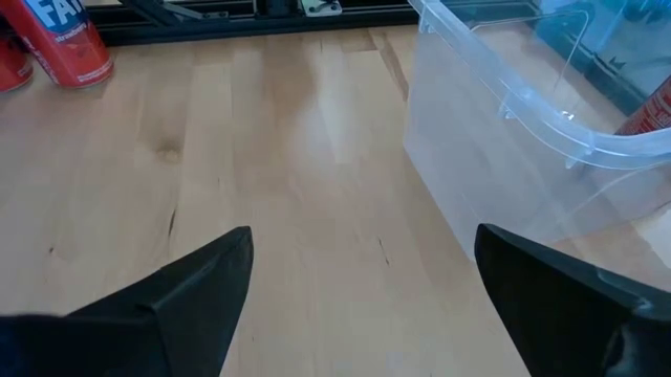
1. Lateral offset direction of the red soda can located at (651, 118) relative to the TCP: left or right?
right
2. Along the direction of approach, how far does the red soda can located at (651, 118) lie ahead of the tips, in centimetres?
16.2
